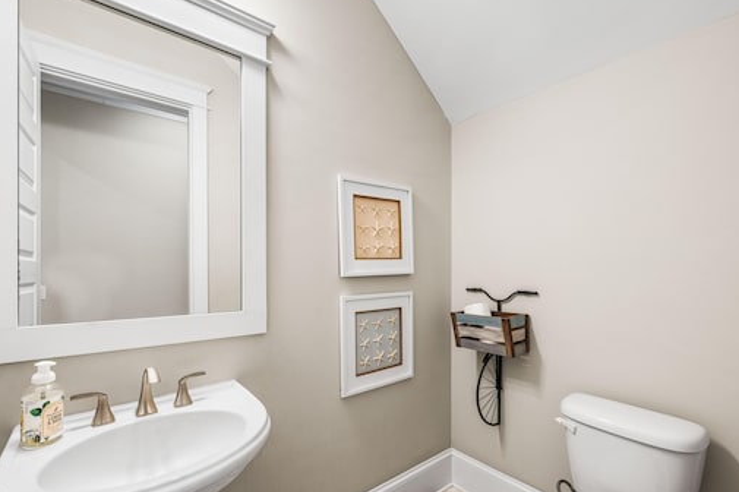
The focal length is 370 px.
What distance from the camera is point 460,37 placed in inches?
66.3

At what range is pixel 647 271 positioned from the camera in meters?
1.31

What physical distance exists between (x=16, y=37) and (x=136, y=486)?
1118mm

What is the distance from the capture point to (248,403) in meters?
1.07

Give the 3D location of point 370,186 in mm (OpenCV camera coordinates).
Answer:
(5, -257, 1646)

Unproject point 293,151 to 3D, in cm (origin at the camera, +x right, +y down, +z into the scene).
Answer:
(-29, -36, 143)

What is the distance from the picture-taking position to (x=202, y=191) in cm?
125

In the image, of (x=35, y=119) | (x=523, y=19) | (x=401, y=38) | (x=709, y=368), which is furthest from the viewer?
(x=401, y=38)

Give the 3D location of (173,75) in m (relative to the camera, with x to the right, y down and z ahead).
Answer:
(-0.64, -0.55, 1.23)

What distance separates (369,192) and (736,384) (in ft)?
4.71

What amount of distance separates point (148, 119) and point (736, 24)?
186 centimetres

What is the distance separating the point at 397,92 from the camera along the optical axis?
1.80 m

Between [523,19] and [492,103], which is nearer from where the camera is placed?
[523,19]

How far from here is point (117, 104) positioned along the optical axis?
1128 millimetres

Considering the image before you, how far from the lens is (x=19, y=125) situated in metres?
0.96

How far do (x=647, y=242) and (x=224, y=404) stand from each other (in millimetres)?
1537

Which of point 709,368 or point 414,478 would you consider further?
point 414,478

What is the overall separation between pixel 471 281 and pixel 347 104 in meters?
1.05

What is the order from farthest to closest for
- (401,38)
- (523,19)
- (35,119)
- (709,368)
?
(401,38)
(523,19)
(709,368)
(35,119)

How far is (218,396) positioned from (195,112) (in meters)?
0.93

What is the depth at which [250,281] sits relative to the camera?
1287 millimetres

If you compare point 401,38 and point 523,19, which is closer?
point 523,19

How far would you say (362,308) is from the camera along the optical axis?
5.23 feet
